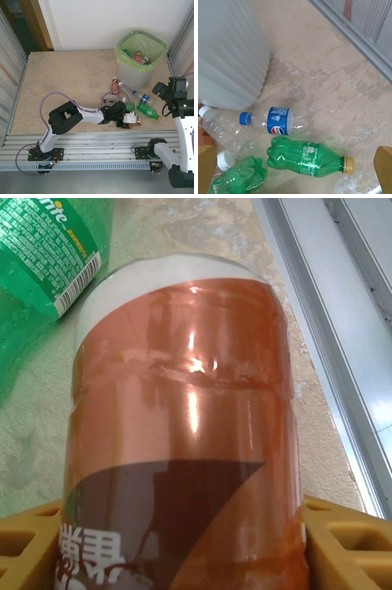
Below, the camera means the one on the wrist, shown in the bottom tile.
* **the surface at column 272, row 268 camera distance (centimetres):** 14.2
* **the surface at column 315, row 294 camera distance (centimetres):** 15.2
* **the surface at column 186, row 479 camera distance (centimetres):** 5.4
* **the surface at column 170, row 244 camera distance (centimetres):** 15.9
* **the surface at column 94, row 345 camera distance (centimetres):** 6.6
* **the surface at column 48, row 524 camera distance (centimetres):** 7.0
